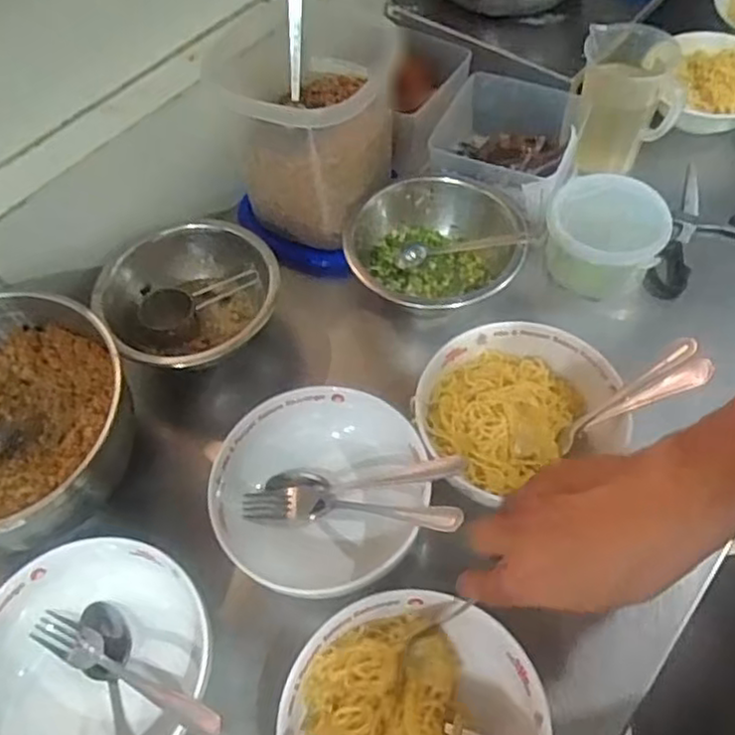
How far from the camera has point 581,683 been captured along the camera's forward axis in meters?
0.508

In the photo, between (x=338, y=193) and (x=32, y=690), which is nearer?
(x=32, y=690)

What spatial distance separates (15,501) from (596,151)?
67.3 centimetres

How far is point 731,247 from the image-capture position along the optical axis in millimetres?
724

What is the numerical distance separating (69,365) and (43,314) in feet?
0.161

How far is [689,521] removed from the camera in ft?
1.073

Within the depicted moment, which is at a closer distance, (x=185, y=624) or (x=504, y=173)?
(x=185, y=624)

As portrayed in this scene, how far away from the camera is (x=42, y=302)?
0.592 meters

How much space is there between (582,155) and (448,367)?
339 mm

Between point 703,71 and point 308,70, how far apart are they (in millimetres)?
465

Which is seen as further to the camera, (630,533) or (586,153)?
(586,153)

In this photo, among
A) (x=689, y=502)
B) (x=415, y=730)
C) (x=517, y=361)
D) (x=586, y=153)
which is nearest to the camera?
(x=689, y=502)

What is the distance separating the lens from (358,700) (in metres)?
0.461

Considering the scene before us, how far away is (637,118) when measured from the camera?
0.736 meters

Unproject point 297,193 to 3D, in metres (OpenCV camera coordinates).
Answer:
(-0.070, -0.173, 0.688)

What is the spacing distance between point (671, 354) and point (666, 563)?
26.6cm

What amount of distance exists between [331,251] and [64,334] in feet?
0.908

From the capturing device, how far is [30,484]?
533 millimetres

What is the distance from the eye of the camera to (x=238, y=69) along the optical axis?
719mm

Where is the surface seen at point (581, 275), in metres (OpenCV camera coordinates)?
(0.215, -0.092, 0.694)

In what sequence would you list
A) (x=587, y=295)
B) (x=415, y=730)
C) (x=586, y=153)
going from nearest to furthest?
(x=415, y=730), (x=587, y=295), (x=586, y=153)

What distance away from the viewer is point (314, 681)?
0.471 m

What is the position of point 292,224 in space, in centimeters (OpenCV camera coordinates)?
(-7.9, -15.0, 73.0)
